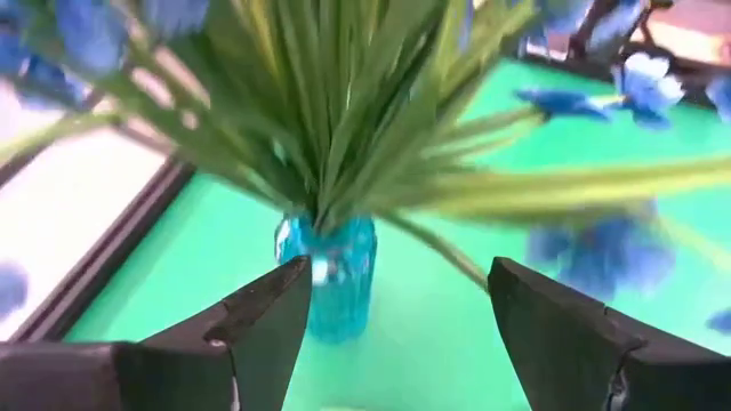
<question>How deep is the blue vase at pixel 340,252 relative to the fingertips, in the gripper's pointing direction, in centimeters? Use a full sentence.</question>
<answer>The gripper's remaining advance to be level with the blue vase at pixel 340,252 is 5.5 cm.</answer>
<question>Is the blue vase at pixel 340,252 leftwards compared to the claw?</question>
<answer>Yes</answer>
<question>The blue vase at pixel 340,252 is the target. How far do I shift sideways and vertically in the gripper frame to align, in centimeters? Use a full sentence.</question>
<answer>The in-plane displacement from the gripper axis to the blue vase at pixel 340,252 amounts to 2.3 cm left and 2.1 cm down.</answer>
